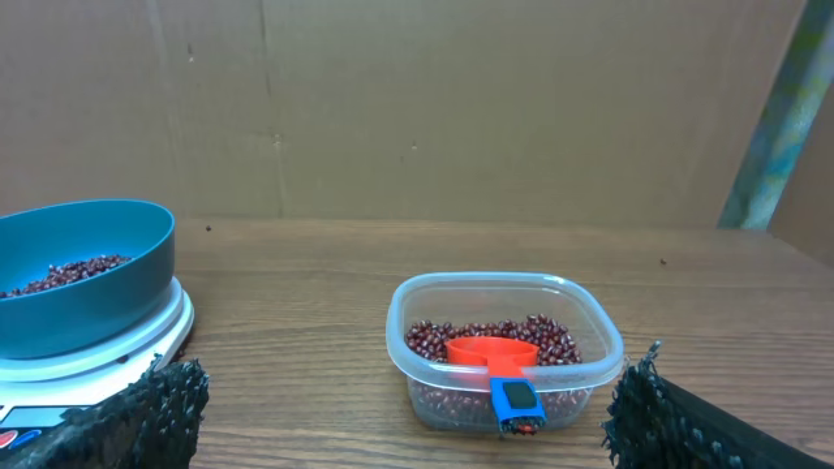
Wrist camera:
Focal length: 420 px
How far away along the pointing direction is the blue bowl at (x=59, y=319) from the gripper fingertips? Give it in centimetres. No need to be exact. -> 16 centimetres
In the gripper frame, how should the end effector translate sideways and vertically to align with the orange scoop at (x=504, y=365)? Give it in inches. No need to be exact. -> 2 inches to the right, 4 inches down
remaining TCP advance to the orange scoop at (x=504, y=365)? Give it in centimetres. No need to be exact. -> 13 centimetres
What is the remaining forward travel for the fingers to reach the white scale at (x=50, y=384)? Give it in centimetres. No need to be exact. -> 15 centimetres
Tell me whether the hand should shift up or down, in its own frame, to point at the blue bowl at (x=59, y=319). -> down
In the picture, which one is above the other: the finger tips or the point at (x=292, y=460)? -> the finger tips
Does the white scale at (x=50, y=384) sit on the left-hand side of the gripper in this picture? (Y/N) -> Y
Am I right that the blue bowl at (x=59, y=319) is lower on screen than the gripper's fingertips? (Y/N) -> N
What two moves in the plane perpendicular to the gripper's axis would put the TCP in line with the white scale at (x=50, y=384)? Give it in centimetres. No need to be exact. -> 26 centimetres to the left, 15 centimetres down
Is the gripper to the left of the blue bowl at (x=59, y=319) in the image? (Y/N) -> N
